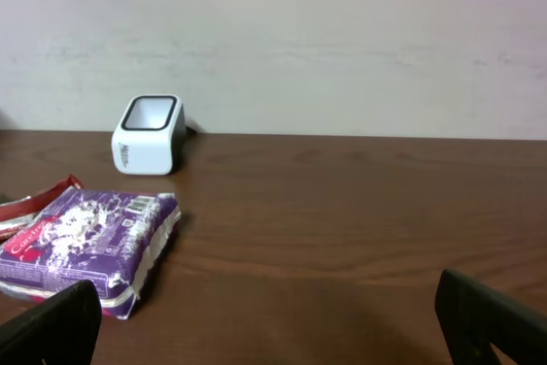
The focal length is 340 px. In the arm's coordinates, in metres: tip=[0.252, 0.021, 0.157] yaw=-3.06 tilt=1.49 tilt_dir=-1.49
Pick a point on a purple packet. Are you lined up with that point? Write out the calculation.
Purple packet: at (95, 237)
Going straight down, the gripper lands: below the picture
Gap right in the picture ≈ -0.144 m
Gap up in the picture ≈ 0.158 m
Picture right, in the arm's axes = (cos(yaw), sin(yaw)) = (cos(-3.06), sin(-3.06)) = (-0.997, -0.082)
Picture up, in the arm's axes = (-sin(yaw), cos(yaw)) = (0.082, -0.997)
Move = gap right · picture right + gap up · picture up = -0.144 · (-0.997, -0.082) + 0.158 · (0.082, -0.997) = (0.157, -0.146) m
Goal = tip + move = (0.252, 0.021) + (0.157, -0.146) = (0.409, -0.125) m
Distance to move = √(0.157² + (-0.146)²) = 0.214 m
Lined up (within 0.02 m)? 0.214 ≥ 0.02, so no
